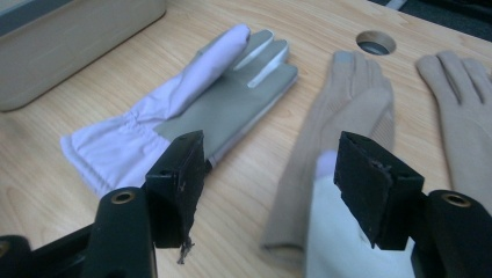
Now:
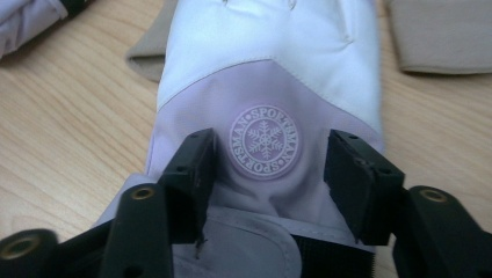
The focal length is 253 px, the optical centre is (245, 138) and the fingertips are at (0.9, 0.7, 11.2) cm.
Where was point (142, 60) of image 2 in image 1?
[273, 249]
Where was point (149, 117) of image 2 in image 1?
out of view
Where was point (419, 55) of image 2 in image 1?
out of view
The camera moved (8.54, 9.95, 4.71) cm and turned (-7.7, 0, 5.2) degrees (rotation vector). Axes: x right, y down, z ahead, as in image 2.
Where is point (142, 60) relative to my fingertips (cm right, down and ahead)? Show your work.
In image 1: (273, 249)
Lens distortion: small
With the camera's turn undone = (273, 249) rotated by (7.7, 0, -5.2) degrees = (280, 208)
Parallax in y = 208 − 60 = 148 px
Pixels from centre = 208 − 138 = 70 px
Depth = (focal length × move down − pixels from centre × move ahead) ÷ parallax = (253 × 9.95 − 70 × 4.71) ÷ 148 = (2517.35 − 329.7) ÷ 148 = 2187.65 ÷ 148 = 14.8 cm
Right of the camera = (x − centre x) × depth ÷ focal length = (142 − 245) × 14.8 ÷ 253 = -6.0 cm
Down from the camera = (y − centre y) × depth ÷ focal length = (60 − 138) × 14.8 ÷ 253 = -4.6 cm
From the fingertips = (right, down, depth) − fingertips = (-6.0, -4.6, 14.8) − (0.9, 0.7, 11.2) = (-6.9, -5.3, 3.6) cm
Would closing now pinch that exact spot? no
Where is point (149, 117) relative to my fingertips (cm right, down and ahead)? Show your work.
In image 1: out of view, so can't triangulate
Estimated depth ≈ 14.3 cm
Right of the camera = (x − centre x) × depth ÷ focal length = (149 − 245) × 14.3 ÷ 253 = -5.4 cm
Down from the camera = (y − centre y) × depth ÷ focal length = (117 − 138) × 14.3 ÷ 253 = -1.2 cm
From the fingertips = (right, down, depth) − fingertips = (-5.4, -1.2, 14.3) − (0.9, 0.7, 11.2) = (-6.3, -1.9, 3.1) cm
Would closing now pinch that exact spot? no
